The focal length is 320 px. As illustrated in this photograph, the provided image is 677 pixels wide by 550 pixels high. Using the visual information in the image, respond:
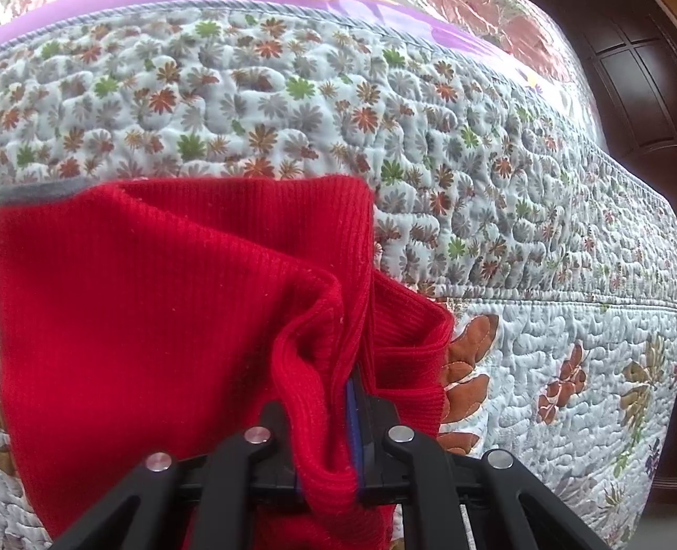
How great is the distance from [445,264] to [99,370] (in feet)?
0.61

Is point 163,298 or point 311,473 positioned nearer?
point 311,473

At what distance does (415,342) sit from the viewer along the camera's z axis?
0.562 feet

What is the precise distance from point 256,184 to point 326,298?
56mm

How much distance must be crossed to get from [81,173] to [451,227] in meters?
0.20

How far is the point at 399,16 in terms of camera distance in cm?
15.9

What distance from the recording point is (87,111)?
10.9 centimetres

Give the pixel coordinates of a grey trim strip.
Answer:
[37,193]

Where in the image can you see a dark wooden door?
(670, 141)

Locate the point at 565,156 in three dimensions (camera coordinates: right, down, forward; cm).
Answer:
(18.1, -9.6, 19.8)

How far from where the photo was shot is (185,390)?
11.0cm

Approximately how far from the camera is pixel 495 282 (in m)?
0.20

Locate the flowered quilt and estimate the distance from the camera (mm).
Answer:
(275, 89), 134 mm

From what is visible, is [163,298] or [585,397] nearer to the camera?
[163,298]

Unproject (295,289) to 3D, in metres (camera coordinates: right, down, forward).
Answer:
(-0.016, 0.005, 0.120)

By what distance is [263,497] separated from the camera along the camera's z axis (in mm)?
63

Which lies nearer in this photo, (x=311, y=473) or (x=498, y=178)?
(x=311, y=473)

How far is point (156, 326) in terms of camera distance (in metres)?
0.11

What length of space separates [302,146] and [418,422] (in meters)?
0.16

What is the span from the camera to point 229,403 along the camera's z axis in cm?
11.6

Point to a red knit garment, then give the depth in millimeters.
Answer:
(142, 310), 107 millimeters
